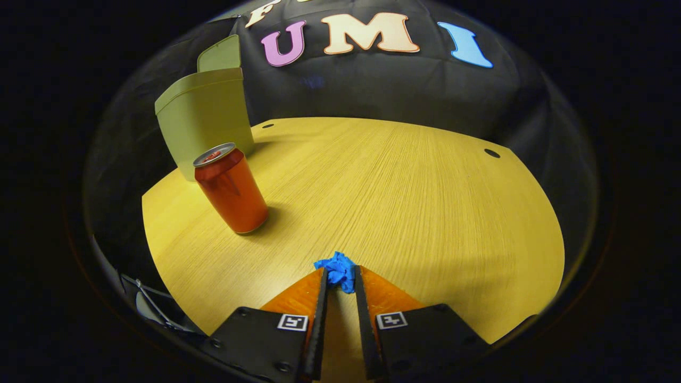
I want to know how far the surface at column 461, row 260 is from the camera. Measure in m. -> Looks like 0.152 meters.
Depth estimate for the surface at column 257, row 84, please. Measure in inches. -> About 25.4 inches from the camera.
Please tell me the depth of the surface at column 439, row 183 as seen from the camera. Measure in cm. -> It's 26.9 centimeters away.
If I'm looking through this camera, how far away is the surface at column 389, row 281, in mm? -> Close to 149 millimeters.
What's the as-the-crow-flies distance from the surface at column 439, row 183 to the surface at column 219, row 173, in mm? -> Straight line: 328 millimeters.
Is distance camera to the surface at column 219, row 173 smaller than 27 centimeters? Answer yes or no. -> yes
